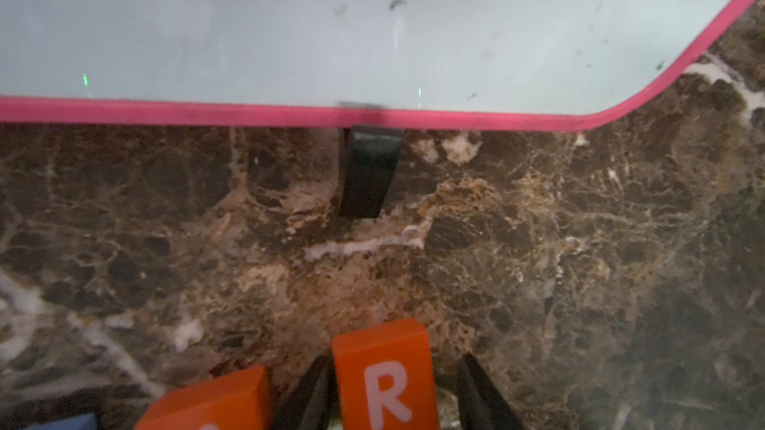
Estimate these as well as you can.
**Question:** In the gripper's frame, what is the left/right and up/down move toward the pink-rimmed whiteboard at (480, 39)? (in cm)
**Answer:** Right 2.2 cm / up 8.9 cm

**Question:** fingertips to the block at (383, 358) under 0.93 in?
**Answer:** Yes

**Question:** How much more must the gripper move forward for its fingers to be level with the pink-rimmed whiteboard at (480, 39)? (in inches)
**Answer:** 0.9 in

